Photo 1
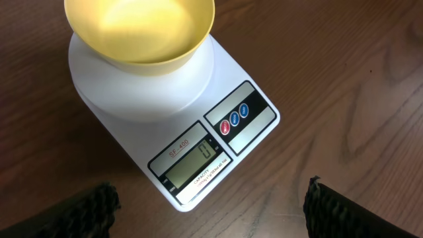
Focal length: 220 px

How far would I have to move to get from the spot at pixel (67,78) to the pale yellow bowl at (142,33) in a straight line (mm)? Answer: approx. 99 mm
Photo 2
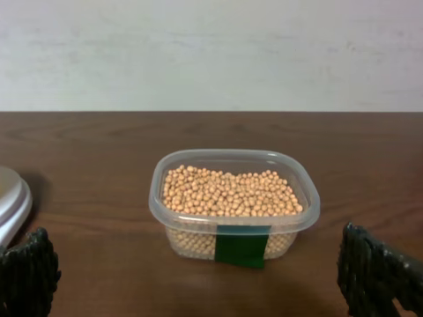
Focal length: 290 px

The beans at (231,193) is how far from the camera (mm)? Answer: approx. 295 mm
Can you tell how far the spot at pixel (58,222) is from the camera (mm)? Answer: approx. 325 mm
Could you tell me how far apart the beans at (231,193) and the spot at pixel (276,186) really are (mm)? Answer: approx. 51 mm
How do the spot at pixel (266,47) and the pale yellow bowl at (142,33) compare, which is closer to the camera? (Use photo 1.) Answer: the pale yellow bowl at (142,33)
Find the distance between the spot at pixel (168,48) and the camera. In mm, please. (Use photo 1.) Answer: approx. 214 mm
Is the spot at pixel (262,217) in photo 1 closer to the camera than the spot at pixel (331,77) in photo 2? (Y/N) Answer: Y
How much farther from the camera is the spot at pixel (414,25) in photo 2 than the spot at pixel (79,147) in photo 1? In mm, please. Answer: 337 mm
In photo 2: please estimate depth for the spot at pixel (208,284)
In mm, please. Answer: approx. 269 mm
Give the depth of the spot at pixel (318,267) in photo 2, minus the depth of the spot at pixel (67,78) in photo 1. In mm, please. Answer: 60 mm
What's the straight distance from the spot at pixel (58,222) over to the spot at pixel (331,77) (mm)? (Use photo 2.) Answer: approx. 558 mm
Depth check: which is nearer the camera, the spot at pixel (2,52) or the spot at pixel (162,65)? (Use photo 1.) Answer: the spot at pixel (162,65)
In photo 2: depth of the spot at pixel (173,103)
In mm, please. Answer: approx. 606 mm
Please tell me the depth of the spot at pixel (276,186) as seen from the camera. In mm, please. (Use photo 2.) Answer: approx. 311 mm
